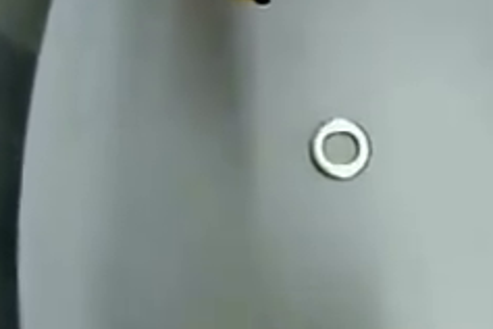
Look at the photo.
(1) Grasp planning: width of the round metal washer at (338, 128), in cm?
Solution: About 1.9 centimetres, judging by the image.
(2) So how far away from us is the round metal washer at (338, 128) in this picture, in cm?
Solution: About 13.8 centimetres.
